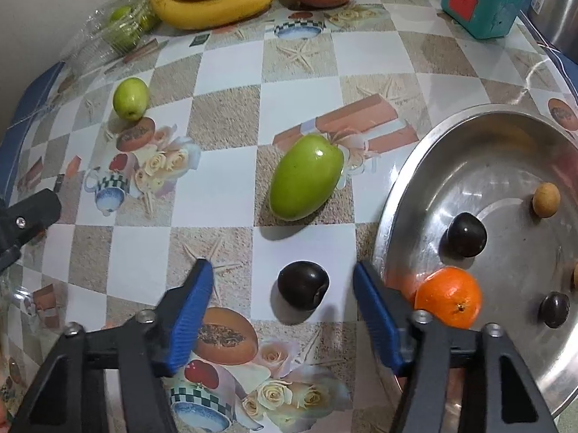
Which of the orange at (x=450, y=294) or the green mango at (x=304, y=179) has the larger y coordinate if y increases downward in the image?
the orange

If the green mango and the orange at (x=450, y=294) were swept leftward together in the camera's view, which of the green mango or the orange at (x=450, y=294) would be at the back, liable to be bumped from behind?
the orange

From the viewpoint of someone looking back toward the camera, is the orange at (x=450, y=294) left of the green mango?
yes

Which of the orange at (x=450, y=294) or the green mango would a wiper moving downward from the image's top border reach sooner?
the green mango

